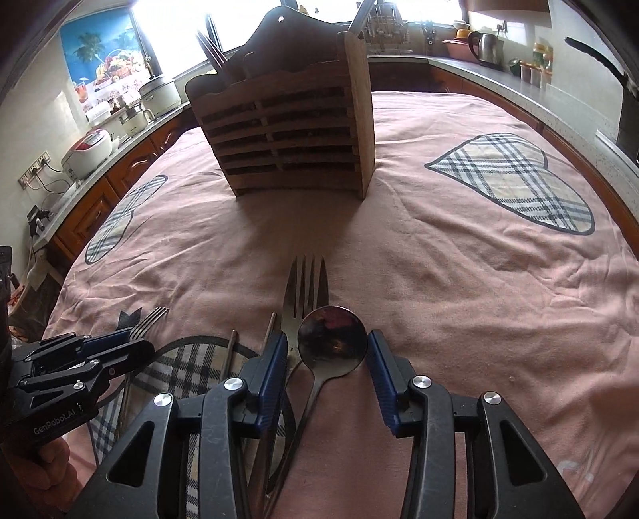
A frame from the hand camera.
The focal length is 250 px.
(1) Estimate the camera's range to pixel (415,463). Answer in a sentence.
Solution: Pixel (415,463) has a depth from the camera of 4.9 centimeters.
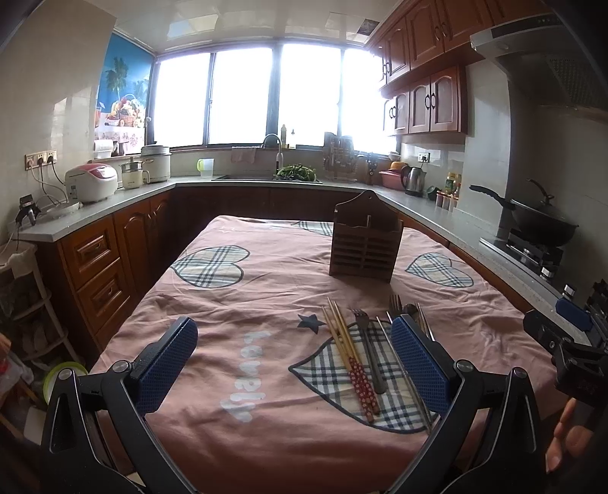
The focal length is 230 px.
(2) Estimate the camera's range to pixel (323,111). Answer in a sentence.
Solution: Pixel (323,111) has a depth from the camera of 203.3 centimeters.
